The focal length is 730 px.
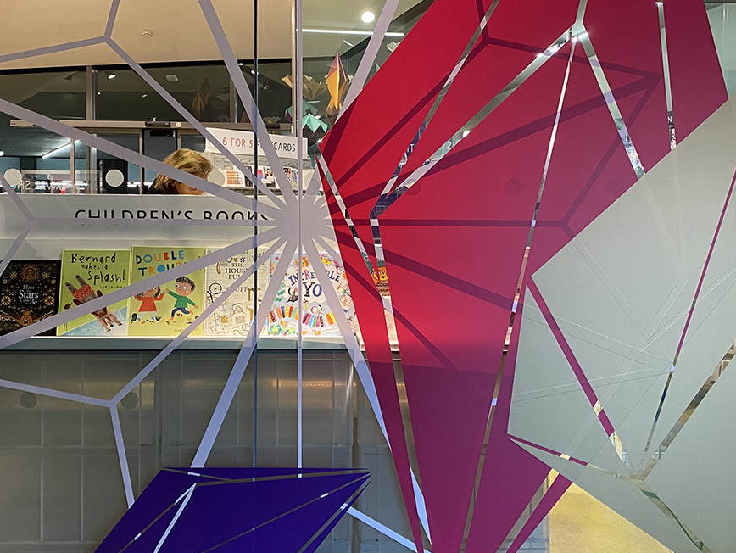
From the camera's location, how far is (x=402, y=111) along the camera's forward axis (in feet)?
6.67

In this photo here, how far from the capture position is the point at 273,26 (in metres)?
2.02

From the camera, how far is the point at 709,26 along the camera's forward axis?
6.82 ft

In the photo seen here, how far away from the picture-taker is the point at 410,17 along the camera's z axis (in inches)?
80.0

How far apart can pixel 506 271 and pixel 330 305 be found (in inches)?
19.7

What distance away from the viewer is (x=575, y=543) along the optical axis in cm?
206

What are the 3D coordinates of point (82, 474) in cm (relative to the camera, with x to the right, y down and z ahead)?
(-82, 57, 205)

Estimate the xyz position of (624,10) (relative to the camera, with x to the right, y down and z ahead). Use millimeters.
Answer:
(705, -730, 2052)

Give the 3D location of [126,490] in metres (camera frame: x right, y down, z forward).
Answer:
(-0.69, 0.61, 2.06)

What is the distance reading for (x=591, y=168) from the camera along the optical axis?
6.74ft

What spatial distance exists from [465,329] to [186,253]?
810mm

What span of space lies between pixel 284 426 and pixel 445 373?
0.48m

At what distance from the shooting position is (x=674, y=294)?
2097mm

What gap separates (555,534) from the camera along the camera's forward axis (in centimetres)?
208

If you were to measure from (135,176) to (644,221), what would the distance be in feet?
4.67

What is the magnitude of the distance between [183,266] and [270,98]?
0.53 metres

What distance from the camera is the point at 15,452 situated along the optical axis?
204 cm

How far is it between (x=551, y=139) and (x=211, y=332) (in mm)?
1091
